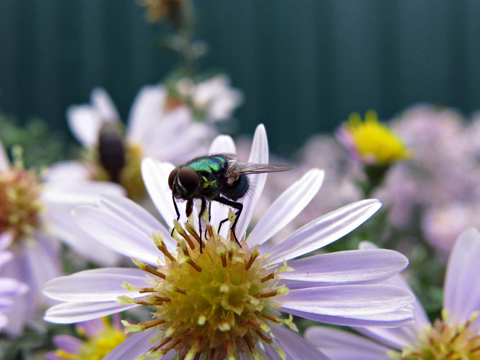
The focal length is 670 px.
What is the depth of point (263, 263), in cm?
4.6
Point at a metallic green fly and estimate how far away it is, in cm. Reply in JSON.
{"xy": [215, 183], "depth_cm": 4.9}
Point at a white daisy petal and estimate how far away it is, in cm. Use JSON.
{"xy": [347, 299], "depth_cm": 4.3}
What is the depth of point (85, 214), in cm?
4.7
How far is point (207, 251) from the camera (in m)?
0.05
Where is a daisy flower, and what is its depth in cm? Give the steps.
Position in the image: (135, 141)
Opposite edges: (53, 166), (205, 124)
Size in pixels = √((205 − 53)² + (166 − 124)²) = 158 px
Physical size ≈ 2.0 cm
Distance = focal length × physical size / size in pixels = 670 × 2.0 / 158 = 8.5 cm
